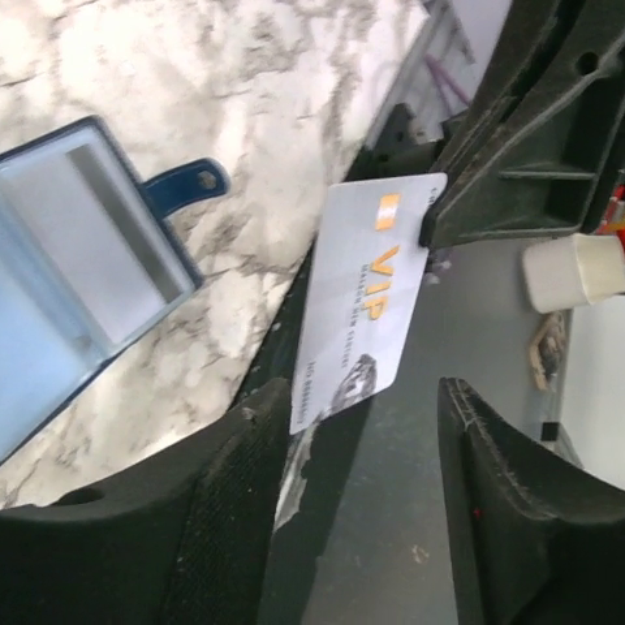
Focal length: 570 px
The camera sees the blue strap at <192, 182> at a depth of 31 cm.
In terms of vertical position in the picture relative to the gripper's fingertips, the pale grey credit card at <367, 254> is further up.
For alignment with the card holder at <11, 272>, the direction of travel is left.
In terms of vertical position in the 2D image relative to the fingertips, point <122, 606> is further down.
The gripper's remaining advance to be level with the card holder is 9 cm.
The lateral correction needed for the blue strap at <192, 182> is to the left.
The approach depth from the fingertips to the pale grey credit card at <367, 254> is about 4 cm.
